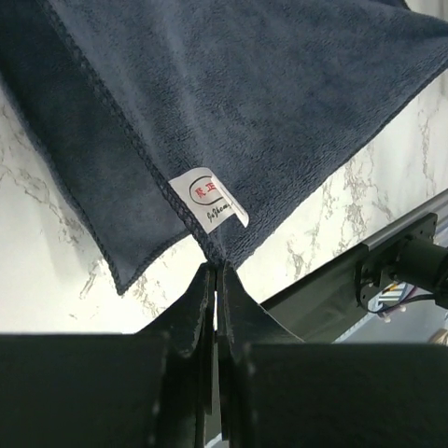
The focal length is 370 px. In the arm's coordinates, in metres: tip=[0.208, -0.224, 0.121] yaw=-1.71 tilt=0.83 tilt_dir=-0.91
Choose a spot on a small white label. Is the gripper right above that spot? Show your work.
Small white label: at (207, 198)
Spot straight below the gripper: (115, 213)
Error right in the picture ≈ 0.001 m
Error up in the picture ≈ 0.029 m
Picture right, in the arm's axes = (cos(yaw), sin(yaw)) = (cos(-1.71), sin(-1.71)) = (-0.139, -0.990)
Picture up, in the arm's axes = (-sin(yaw), cos(yaw)) = (0.990, -0.139)
Move = error right · picture right + error up · picture up = 0.001 · (-0.139, -0.990) + 0.029 · (0.990, -0.139) = (0.029, -0.005) m
Goal = tip + move = (0.208, -0.224) + (0.029, -0.005) = (0.237, -0.229) m
Distance to move = √(0.029² + (-0.005)²) = 0.029 m
Lined up (within 0.02 m)? 0.029 ≥ 0.02, so no
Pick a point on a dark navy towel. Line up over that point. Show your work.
Dark navy towel: at (134, 93)
Spot straight below the gripper: (115, 213)
Error right in the picture ≈ -0.003 m
Error up in the picture ≈ 0.069 m
Picture right, in the arm's axes = (cos(yaw), sin(yaw)) = (cos(-1.71), sin(-1.71)) = (-0.139, -0.990)
Picture up, in the arm's axes = (-sin(yaw), cos(yaw)) = (0.990, -0.139)
Move = error right · picture right + error up · picture up = -0.003 · (-0.139, -0.990) + 0.069 · (0.990, -0.139) = (0.069, -0.007) m
Goal = tip + move = (0.208, -0.224) + (0.069, -0.007) = (0.277, -0.231) m
Distance to move = √(0.069² + (-0.007)²) = 0.069 m
Lined up to begin with (within 0.02 m)? 0.069 ≥ 0.02, so no
